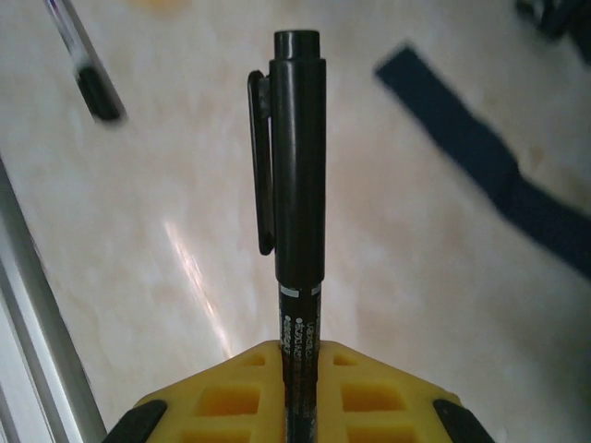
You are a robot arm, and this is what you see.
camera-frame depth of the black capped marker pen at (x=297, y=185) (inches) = 2.7
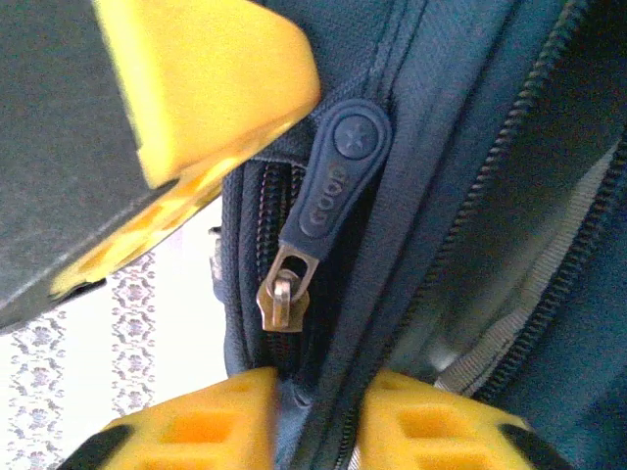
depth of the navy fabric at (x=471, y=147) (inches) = 2.6
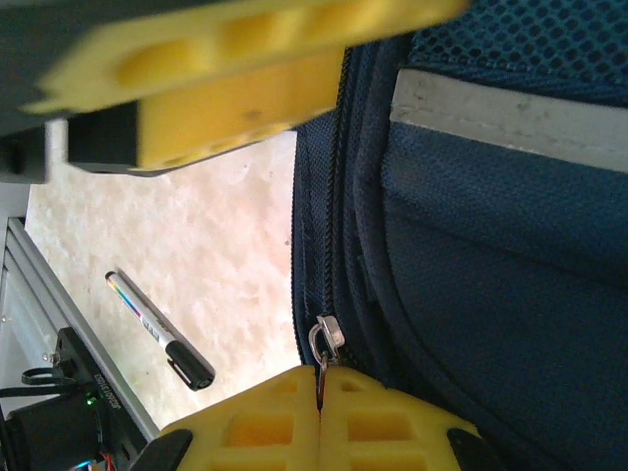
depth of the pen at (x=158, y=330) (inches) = 11.0
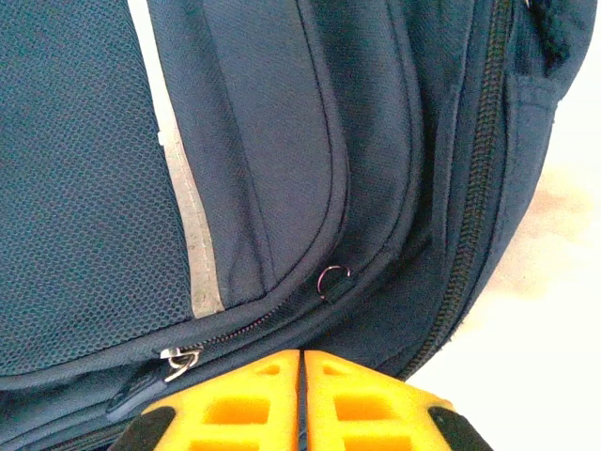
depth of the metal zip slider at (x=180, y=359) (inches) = 4.7
